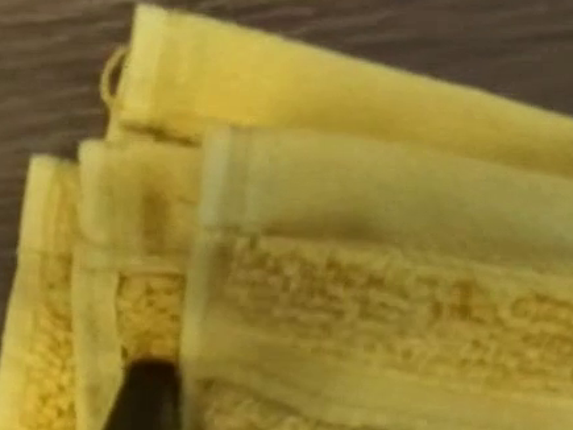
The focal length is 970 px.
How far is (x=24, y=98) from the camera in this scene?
0.484 ft

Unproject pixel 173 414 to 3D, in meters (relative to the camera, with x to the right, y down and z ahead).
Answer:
(-0.016, 0.029, 0.139)

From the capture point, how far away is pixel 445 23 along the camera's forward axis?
0.466 ft

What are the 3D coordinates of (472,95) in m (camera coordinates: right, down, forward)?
(0.026, -0.017, 0.138)

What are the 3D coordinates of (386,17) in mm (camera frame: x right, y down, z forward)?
(15, -28, 142)

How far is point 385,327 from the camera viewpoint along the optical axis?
137 millimetres

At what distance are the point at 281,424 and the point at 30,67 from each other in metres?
0.065

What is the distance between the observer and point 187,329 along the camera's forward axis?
140mm

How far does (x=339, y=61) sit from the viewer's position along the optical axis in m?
0.138

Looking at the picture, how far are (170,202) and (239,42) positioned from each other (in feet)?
0.081

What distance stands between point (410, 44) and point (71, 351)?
0.069 metres

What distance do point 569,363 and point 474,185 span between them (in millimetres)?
29

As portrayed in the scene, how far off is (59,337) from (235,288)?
3.0 centimetres

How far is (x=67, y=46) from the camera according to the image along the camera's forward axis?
14.5 centimetres

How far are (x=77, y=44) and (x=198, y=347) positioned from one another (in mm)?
48

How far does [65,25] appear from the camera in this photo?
0.145m

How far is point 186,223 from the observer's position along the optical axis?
0.141 m

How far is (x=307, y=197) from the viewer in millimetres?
135
